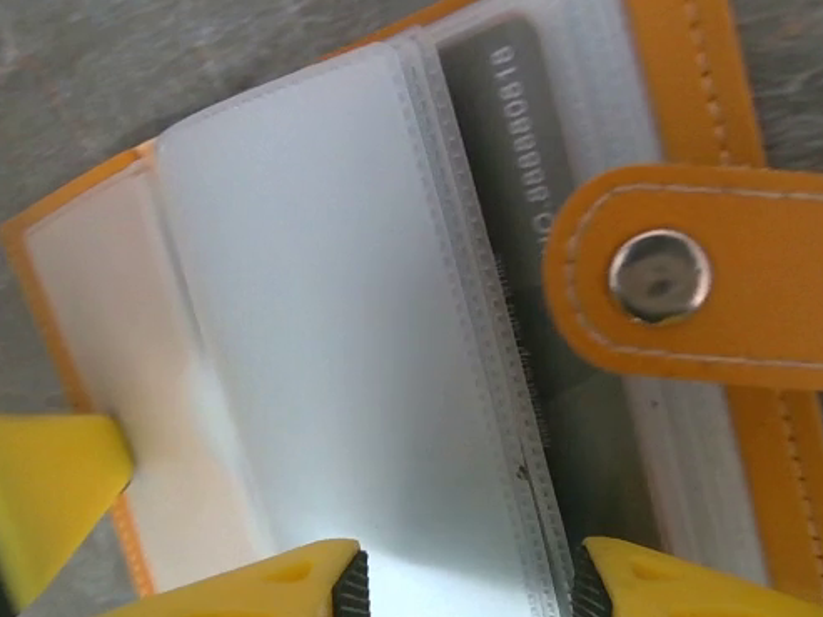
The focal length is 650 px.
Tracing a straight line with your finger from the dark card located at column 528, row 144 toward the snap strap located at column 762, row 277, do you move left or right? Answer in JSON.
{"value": "right"}

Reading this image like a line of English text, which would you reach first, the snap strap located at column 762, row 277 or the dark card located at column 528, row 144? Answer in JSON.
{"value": "the dark card"}

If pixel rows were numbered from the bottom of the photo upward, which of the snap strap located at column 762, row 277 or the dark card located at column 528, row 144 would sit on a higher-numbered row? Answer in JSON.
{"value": "the dark card"}

